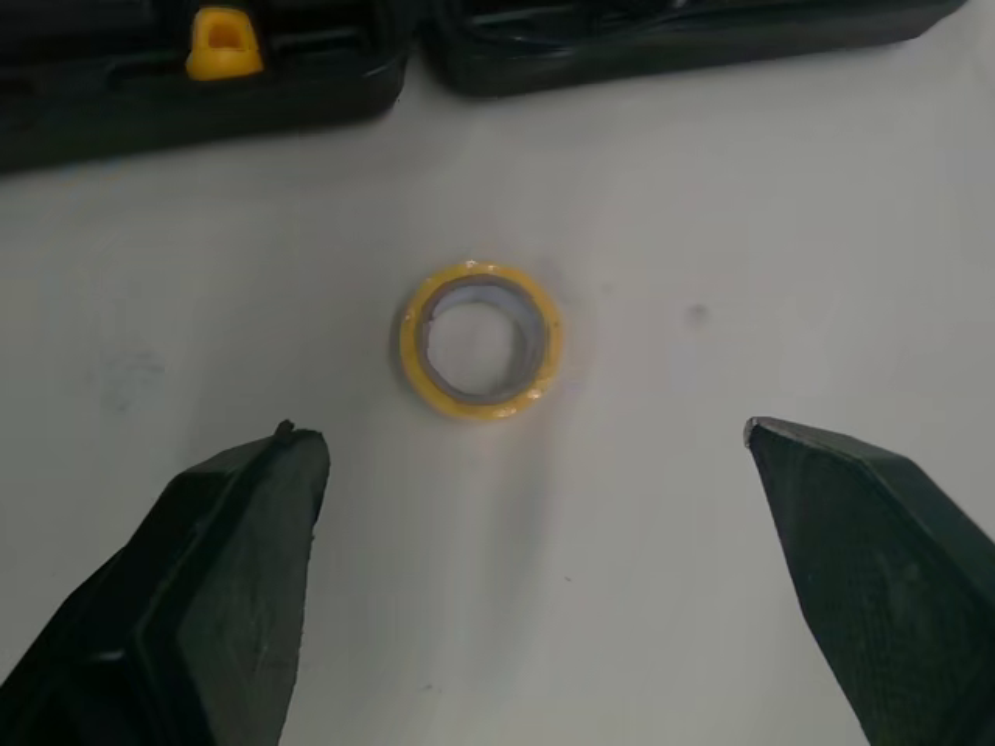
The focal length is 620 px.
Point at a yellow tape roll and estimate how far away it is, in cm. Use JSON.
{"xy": [509, 288], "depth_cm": 18.7}
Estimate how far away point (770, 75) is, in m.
0.22
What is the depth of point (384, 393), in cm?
18.4
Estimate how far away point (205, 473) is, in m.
0.07
